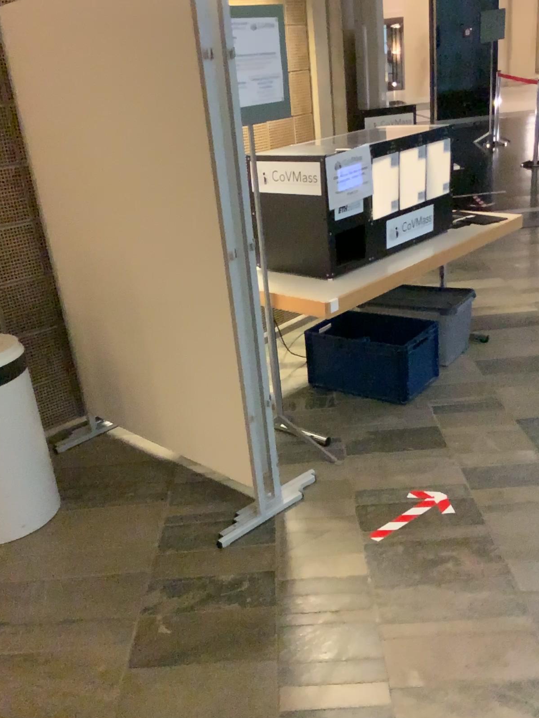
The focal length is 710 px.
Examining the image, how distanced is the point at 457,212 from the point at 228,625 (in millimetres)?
2698

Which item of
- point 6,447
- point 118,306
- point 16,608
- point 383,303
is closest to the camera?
point 16,608

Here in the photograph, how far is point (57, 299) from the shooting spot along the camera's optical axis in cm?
342

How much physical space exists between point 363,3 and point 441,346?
2558mm

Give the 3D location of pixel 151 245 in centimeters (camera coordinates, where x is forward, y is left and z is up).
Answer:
(264, 44, 42)

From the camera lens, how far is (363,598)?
89.3 inches

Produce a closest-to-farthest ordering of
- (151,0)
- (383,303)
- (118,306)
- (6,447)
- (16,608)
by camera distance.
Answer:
1. (151,0)
2. (16,608)
3. (6,447)
4. (118,306)
5. (383,303)

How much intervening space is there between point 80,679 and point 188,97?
1.79 meters

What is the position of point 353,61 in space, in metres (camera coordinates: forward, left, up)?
(4.96, -0.58, 2.06)

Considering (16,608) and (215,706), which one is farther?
(16,608)

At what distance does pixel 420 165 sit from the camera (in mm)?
3494

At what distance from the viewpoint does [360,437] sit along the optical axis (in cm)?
329

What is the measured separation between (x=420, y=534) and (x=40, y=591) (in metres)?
1.36

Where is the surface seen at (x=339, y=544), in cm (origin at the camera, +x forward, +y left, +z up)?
(256, -25, -67)

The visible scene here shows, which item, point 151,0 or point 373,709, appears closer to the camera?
point 373,709

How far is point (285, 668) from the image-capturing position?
2.02 meters

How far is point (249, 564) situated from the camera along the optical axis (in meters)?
2.50

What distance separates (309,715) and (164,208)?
1667 mm

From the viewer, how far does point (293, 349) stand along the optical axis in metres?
3.82

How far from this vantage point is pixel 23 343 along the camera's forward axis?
336cm

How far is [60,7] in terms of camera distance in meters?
2.56

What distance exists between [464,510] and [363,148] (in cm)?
164

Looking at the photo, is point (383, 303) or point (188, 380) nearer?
point (188, 380)
